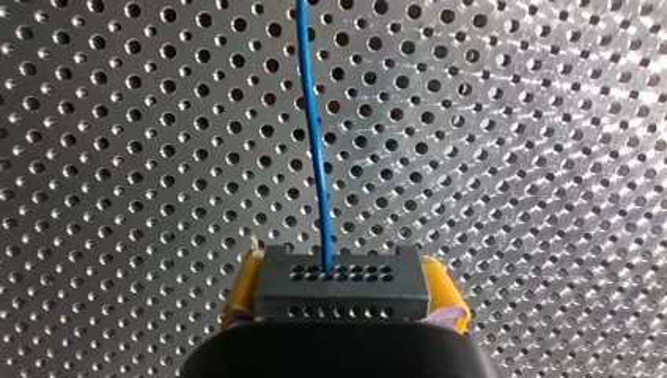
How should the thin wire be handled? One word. Gently
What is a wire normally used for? It is normally used to carry electrical power or signals.
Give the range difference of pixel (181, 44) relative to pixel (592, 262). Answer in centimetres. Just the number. -7
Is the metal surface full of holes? Yes, it's perforated.
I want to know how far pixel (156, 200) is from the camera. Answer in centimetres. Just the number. 31
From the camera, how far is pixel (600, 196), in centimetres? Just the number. 33
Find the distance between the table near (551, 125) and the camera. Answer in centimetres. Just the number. 31
